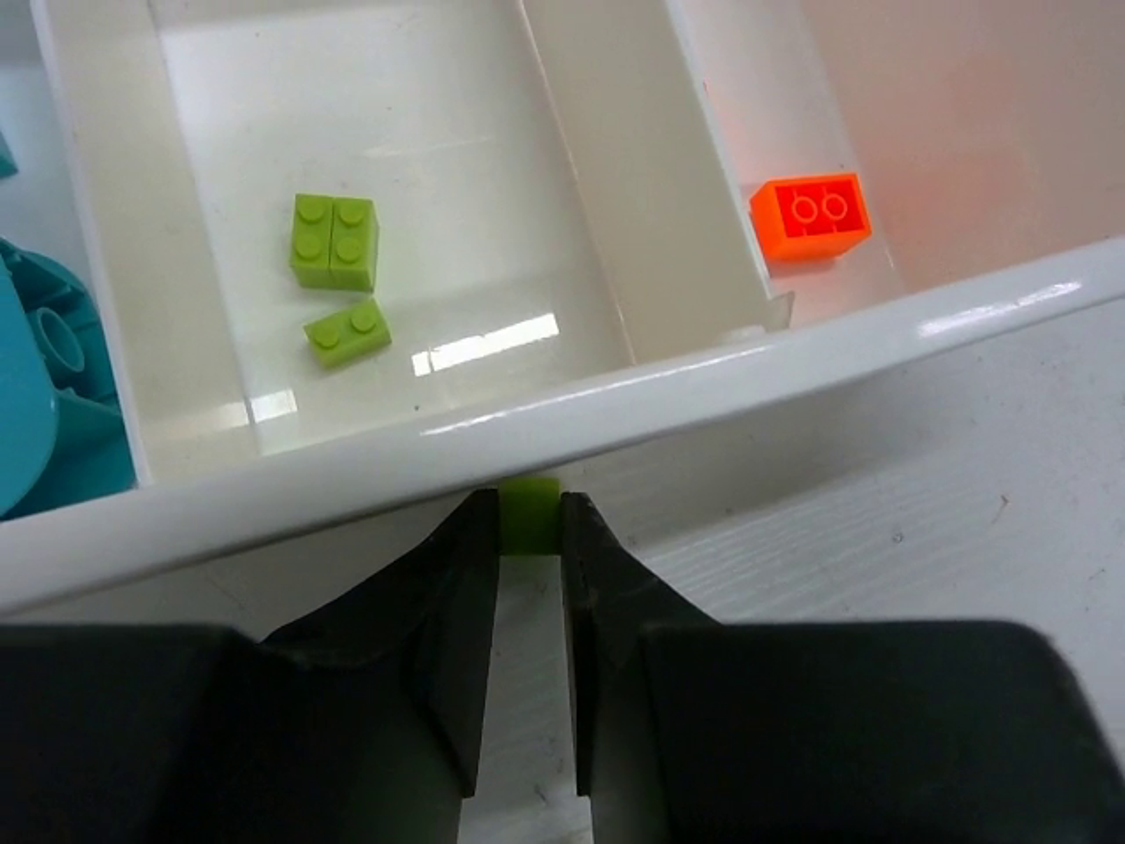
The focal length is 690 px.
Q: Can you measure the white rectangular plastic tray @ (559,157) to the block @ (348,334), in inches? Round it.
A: roughly 3 in
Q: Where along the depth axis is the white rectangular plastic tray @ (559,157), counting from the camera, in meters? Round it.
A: roughly 0.17 m
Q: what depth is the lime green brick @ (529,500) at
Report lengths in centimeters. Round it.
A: roughly 14 cm
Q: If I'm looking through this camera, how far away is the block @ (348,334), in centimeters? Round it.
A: roughly 14 cm
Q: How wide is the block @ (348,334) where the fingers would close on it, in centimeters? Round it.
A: roughly 1 cm
